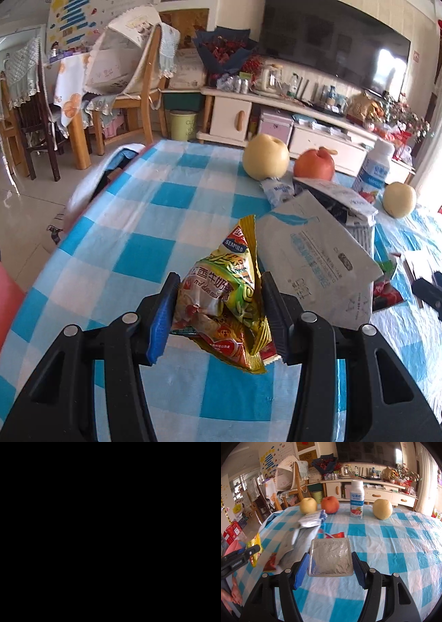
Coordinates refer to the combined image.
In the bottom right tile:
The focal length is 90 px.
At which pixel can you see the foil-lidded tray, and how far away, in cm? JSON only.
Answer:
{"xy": [331, 557], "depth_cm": 11.6}

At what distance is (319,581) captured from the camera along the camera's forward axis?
15.5 centimetres

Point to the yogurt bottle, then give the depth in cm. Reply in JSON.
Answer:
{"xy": [357, 500], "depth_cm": 25.7}

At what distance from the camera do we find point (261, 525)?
36.5 cm

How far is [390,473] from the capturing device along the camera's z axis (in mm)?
888

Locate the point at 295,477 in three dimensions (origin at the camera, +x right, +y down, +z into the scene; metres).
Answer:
(-0.550, -0.858, 1.045)

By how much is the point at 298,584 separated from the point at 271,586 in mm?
28

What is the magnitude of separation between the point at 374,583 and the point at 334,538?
0.308ft

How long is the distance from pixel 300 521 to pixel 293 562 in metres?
0.089

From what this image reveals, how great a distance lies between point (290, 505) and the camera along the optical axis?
5.274ft

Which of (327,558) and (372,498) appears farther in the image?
(372,498)

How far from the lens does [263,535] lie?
12.27 inches

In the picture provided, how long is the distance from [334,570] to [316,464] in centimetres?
156.7

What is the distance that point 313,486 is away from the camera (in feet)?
4.515

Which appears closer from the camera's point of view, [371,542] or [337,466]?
[371,542]

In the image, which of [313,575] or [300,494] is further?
[300,494]

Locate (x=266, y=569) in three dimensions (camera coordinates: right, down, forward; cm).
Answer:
(-16.8, 9.8, 16.0)

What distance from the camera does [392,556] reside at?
0.164 meters

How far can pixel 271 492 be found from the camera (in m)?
1.018
